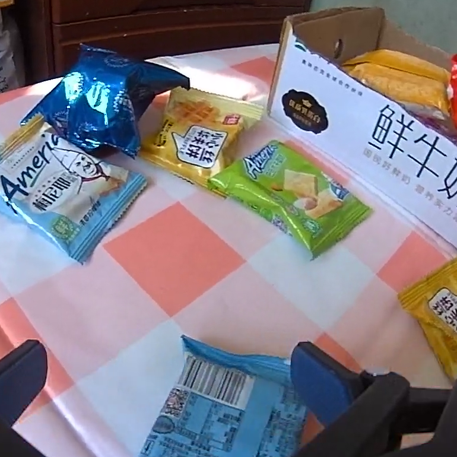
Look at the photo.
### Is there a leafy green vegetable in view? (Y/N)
N

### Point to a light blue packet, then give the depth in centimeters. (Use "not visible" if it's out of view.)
(222, 409), 16.8cm

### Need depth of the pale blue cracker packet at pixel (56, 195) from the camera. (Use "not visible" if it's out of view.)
Depth: 24.1cm.

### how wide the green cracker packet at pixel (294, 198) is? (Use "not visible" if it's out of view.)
That'd be about 8.2cm.

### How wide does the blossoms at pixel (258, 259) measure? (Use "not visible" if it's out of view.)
not visible

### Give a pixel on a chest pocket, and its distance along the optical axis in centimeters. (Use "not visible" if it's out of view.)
not visible

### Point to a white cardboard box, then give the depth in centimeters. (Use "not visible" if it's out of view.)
(412, 154), 25.1cm

